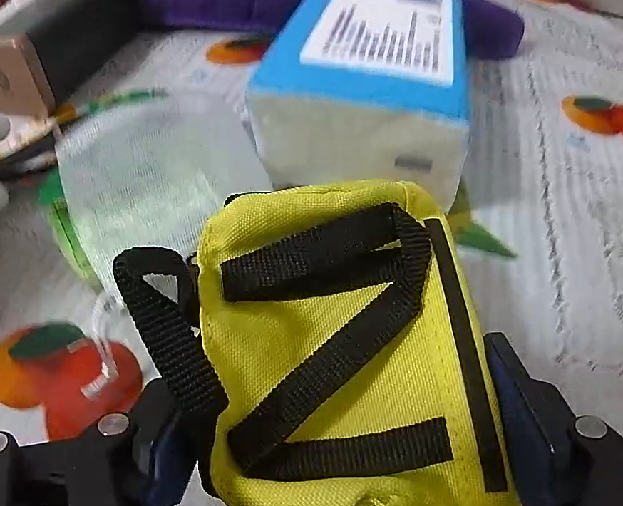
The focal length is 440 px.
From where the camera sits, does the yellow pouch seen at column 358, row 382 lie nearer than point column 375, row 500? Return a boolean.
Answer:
False
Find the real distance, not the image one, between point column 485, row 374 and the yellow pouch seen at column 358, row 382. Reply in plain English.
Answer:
The direct distance between point column 485, row 374 and the yellow pouch seen at column 358, row 382 works out to 2.9 centimeters.
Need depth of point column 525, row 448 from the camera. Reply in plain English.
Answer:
Point column 525, row 448 lies at roughly 7.5 centimeters from the camera.
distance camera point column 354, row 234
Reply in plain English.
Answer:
The depth of point column 354, row 234 is 11.2 centimeters.
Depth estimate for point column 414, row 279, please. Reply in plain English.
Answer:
Seen from the camera, point column 414, row 279 lies at a depth of 10.8 centimeters.
